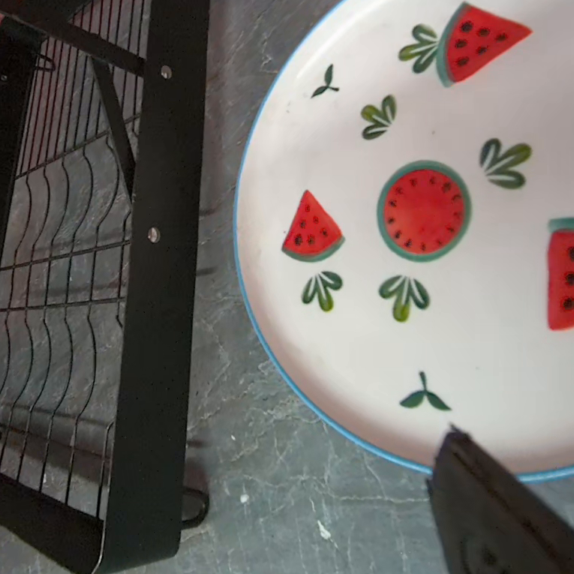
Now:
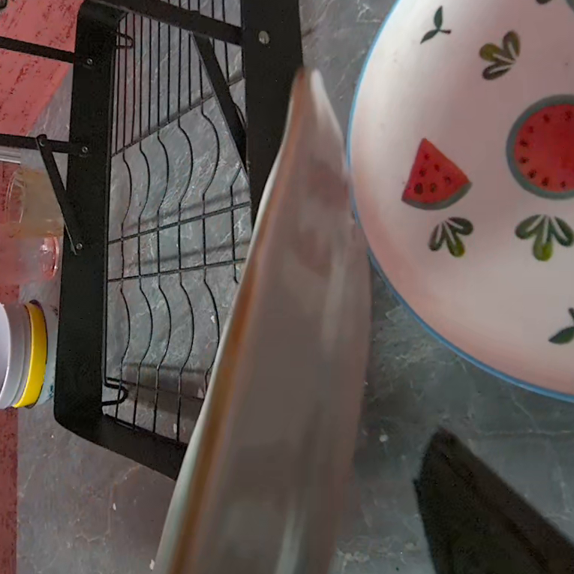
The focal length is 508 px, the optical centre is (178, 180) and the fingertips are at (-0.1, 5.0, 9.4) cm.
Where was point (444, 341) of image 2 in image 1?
[307, 399]
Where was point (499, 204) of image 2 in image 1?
[366, 262]
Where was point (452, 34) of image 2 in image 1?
[340, 92]
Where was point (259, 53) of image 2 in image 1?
[160, 87]
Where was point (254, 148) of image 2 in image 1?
[144, 182]
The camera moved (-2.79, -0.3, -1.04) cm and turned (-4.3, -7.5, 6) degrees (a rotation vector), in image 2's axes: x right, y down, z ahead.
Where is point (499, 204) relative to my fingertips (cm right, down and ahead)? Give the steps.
In image 1: (366, 262)
Lens distortion: small
Without the rotation = (366, 262) rotated by (4.3, 7.5, -6) degrees = (450, 202)
Parallax in x = 450 − 499 = -49 px
Pixels from centre = 450 − 178 = 272 px
Depth = (focal length × move right − pixels from centre × move ahead) ÷ parallax = (508 × (-2.79) − 272 × (-1.04)) ÷ (-49) = (-1417.32 − (-282.88)) ÷ (-49) = -1134.44 ÷ (-49) = 23.2 cm
Right of the camera = (x − centre x) × depth ÷ focal length = (499 − 178) × 23.2 ÷ 508 = 14.7 cm
Down from the camera = (y − centre y) × depth ÷ focal length = (204 − 180) × 23.2 ÷ 508 = 1.1 cm
From the fingertips = (right, down, depth) − fingertips = (14.7, 1.1, 23.2) − (-0.1, 5.0, 9.4) = (14.8, -3.9, 13.8) cm
Between the fingers? no
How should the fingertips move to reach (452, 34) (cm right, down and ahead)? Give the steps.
In image 1: (340, 92)
Lens distortion: small
Without the rotation = (340, 92) rotated by (4.3, 7.5, -6) degrees = (407, 25)
Parallax in x = 407 − 452 = -45 px
Pixels from centre = 407 − 178 = 229 px
Depth = (focal length × move right − pixels from centre × move ahead) ÷ parallax = (508 × (-2.79) − 229 × (-1.04)) ÷ (-45) = (-1417.32 − (-238.16)) ÷ (-45) = -1179.16 ÷ (-45) = 26.2 cm
Right of the camera ≈ 14.2 cm
Down from the camera ≈ -7.1 cm
From the fingertips = (right, down, depth) − fingertips = (14.2, -7.1, 26.2) − (-0.1, 5.0, 9.4) = (14.3, -12.1, 16.8) cm
Between the fingers? no
